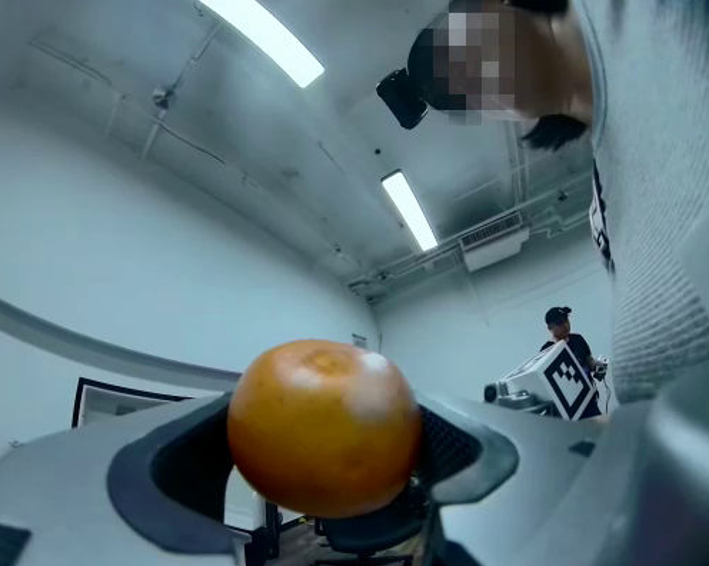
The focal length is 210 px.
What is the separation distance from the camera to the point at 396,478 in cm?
7.0

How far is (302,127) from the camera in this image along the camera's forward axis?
1.68 m

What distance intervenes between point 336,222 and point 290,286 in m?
1.02

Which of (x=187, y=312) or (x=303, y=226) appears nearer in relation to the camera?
(x=187, y=312)

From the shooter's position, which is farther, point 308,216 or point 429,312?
point 429,312

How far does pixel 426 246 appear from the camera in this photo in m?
2.54

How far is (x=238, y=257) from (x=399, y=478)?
2.13 metres

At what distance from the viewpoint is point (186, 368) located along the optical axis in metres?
1.19

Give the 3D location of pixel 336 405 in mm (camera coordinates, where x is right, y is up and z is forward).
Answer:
(-5, -43, 70)

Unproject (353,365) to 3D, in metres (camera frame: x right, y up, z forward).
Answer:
(0.000, -0.034, 0.085)

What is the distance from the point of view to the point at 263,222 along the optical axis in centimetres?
225.7

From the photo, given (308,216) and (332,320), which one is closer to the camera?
(308,216)

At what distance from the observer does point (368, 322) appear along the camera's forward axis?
362.9 cm

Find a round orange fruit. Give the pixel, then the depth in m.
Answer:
[322, 425], 0.065 m

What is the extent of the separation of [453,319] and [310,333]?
2.18m

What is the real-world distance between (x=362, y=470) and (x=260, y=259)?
2.29 meters

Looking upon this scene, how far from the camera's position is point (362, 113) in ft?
5.56

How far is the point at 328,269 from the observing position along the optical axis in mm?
3149
